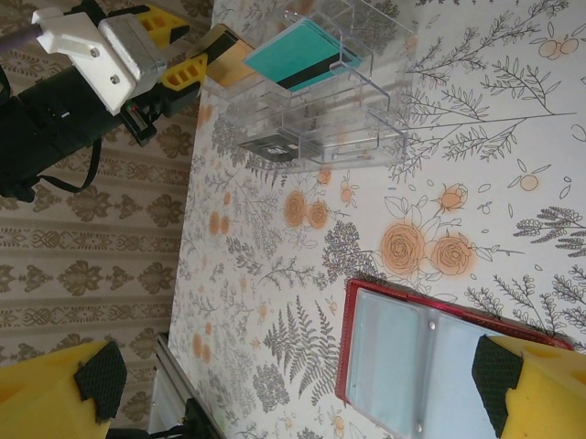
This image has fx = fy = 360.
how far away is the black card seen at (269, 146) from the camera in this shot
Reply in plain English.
Roughly 37.2 cm.
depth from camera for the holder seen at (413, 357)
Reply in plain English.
The depth is 24.6 cm.
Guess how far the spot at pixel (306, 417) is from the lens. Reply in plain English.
Its depth is about 34.8 cm.
